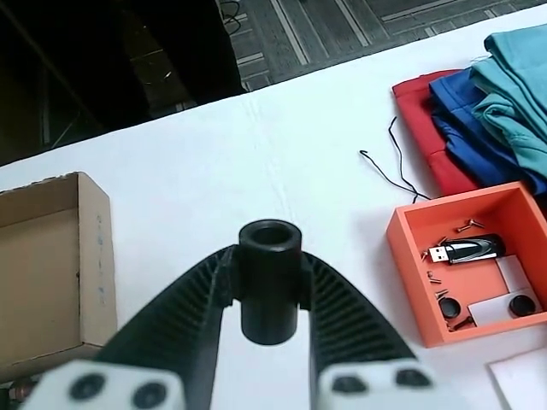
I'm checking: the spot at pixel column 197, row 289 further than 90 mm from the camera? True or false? true
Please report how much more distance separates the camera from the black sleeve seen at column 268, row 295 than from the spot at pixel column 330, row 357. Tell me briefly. Roughly 42 mm farther from the camera.
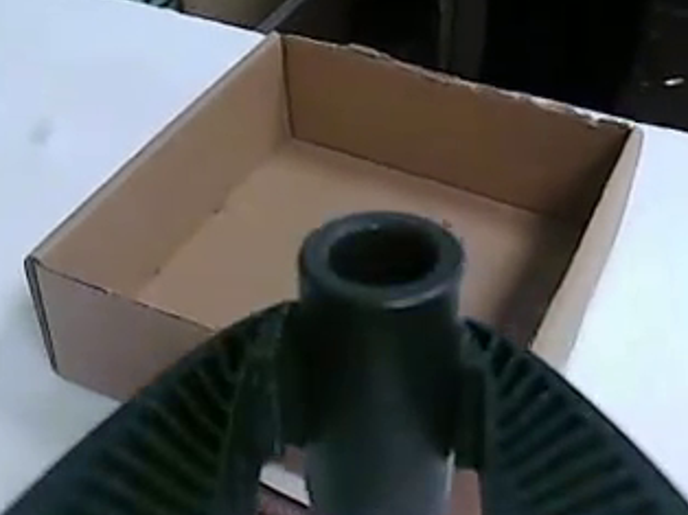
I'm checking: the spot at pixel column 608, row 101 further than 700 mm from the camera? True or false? true
